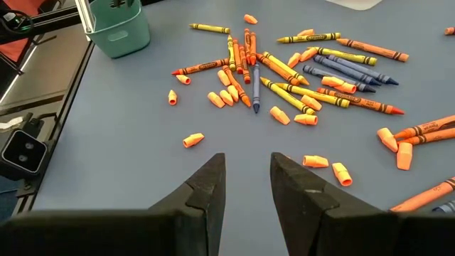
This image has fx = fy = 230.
Which has fewer pixel columns between it and the image's right edge: the orange-red crayon seen at (217, 63) or the blue crayon seen at (321, 60)?
A. the orange-red crayon
B. the blue crayon
B
Mirror the photo across its vertical centre line. From the orange crayon seen at (399, 56), which way is the orange-red crayon seen at (217, 63) now, left or right?
A. left
B. right
B
Turning the picture a quarter turn counterclockwise, is the blue crayon seen at (321, 60) then above or below the orange crayon seen at (399, 56)?
A. above
B. below
B
